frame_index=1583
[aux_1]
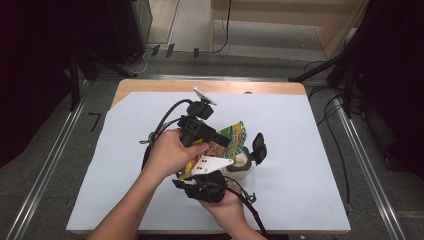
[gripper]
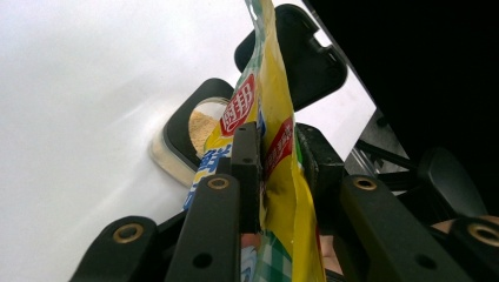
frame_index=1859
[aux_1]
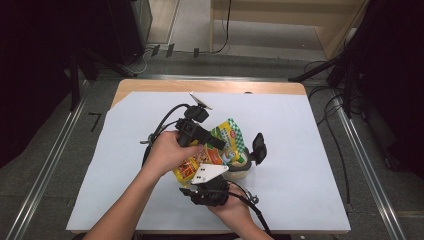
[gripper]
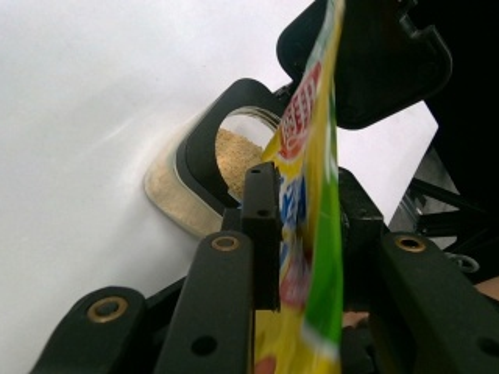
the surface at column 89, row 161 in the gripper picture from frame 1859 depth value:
216 millimeters.
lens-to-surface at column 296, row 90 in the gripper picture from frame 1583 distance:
203 millimeters.
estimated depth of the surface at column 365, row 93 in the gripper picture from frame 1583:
452 millimeters.
